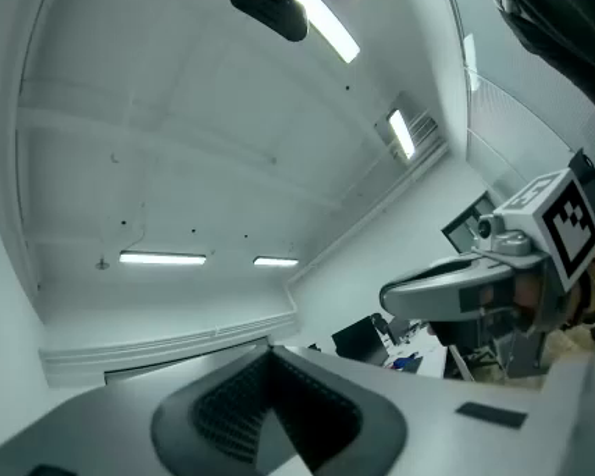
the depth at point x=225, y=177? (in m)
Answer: 2.81
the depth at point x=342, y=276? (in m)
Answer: 4.95
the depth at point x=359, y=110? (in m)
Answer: 3.10
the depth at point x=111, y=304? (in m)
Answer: 2.62
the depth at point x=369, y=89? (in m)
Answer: 2.86
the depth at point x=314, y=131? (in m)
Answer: 3.02
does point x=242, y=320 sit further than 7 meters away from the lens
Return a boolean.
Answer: false
